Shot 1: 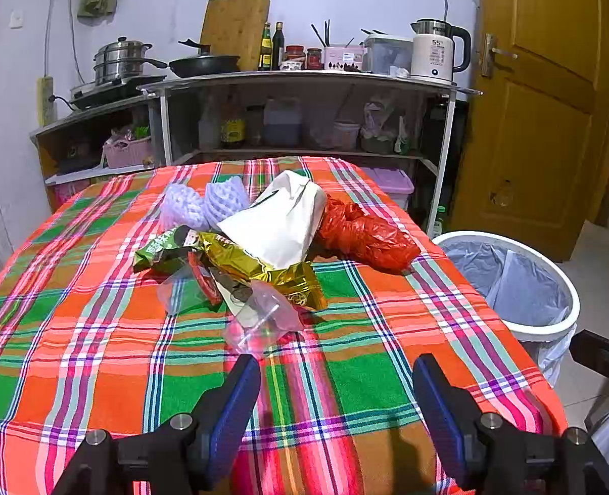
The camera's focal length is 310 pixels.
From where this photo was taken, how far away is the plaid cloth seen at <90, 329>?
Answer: 205 millimeters
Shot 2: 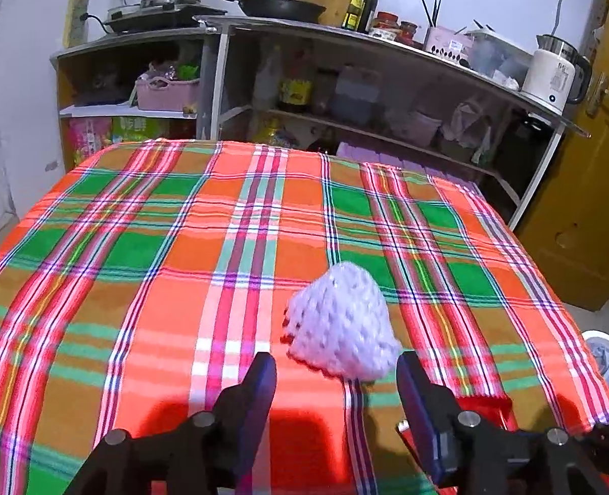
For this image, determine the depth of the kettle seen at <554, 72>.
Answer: 549 millimeters
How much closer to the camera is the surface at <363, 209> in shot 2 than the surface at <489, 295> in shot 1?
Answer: 150 millimeters
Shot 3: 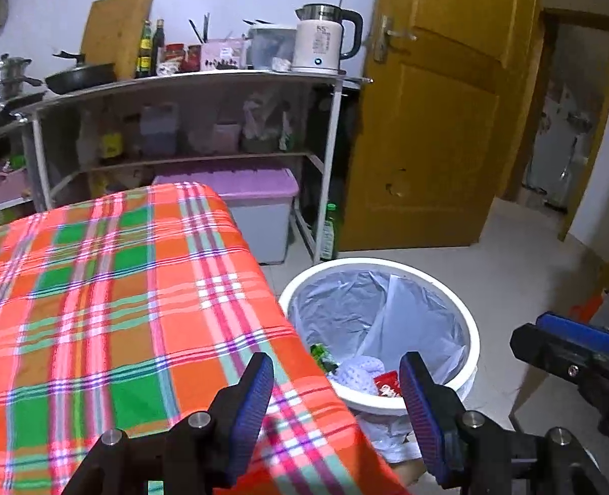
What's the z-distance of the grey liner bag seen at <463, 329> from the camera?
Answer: 341 millimeters
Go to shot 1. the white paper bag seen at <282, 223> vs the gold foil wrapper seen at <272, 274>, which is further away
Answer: the white paper bag
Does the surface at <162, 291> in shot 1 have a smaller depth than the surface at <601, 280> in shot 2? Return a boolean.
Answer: true
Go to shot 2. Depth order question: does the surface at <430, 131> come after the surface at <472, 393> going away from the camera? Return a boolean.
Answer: true
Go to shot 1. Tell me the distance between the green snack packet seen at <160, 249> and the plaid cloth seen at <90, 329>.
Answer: 98 millimeters
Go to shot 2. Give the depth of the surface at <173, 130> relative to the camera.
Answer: 921 millimeters
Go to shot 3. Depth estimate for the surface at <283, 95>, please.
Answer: 1171 millimeters
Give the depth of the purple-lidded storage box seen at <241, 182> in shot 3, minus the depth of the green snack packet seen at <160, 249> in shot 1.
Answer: 836 millimeters
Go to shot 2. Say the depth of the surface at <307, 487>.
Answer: 114 millimeters
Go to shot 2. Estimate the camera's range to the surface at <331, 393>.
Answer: 156 millimeters
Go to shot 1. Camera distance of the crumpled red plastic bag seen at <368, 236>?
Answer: 280 millimeters
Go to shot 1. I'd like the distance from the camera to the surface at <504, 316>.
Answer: 448 millimeters
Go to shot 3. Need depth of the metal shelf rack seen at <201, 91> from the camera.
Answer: 1120 millimeters
